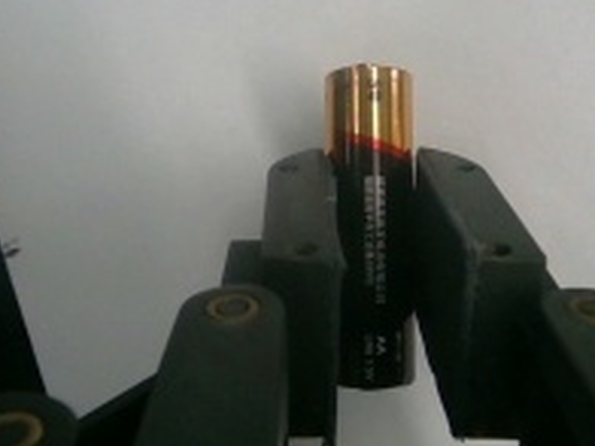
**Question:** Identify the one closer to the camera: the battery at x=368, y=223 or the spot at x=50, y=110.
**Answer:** the battery at x=368, y=223

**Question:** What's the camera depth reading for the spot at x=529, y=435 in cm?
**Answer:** about 7.4 centimetres

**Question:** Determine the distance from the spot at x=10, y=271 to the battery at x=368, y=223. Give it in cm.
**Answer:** about 7.8 centimetres

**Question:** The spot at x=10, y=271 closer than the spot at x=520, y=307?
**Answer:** no

